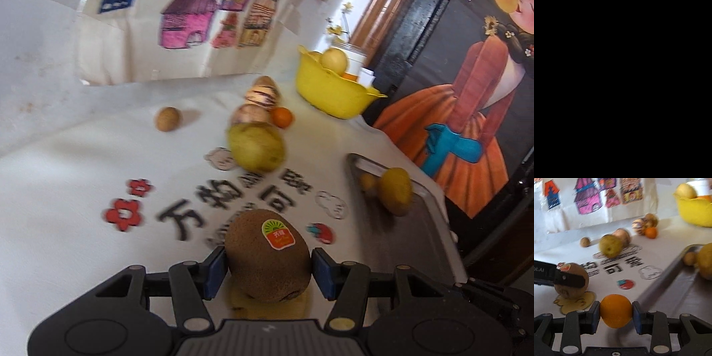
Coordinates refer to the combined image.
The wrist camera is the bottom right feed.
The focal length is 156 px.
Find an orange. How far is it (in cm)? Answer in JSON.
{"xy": [616, 310], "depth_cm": 12.4}
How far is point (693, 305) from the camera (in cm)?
19.8
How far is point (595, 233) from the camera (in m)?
0.466
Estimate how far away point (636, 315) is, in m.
0.115
